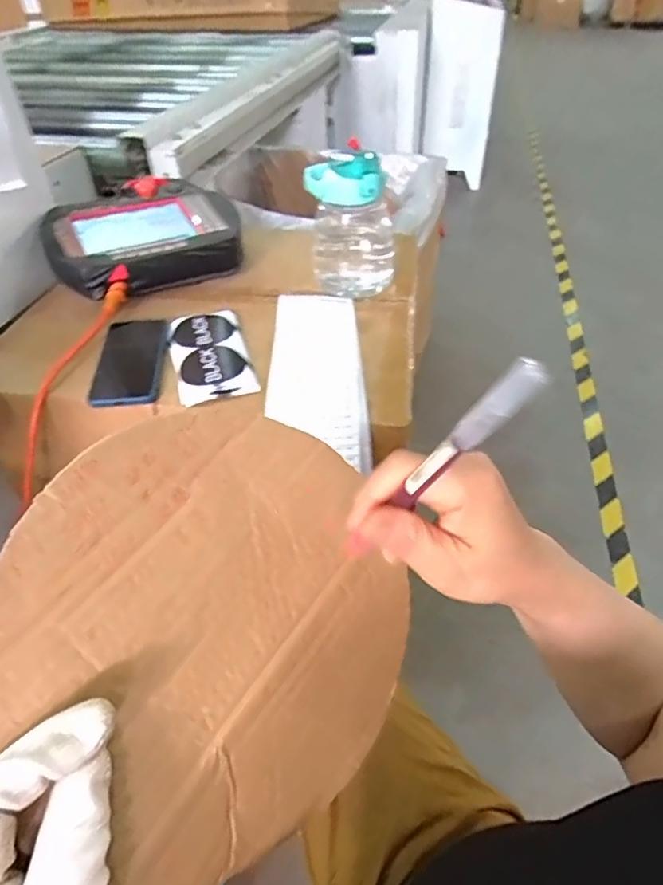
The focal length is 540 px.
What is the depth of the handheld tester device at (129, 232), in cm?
83.0
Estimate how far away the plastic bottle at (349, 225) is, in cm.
76.4
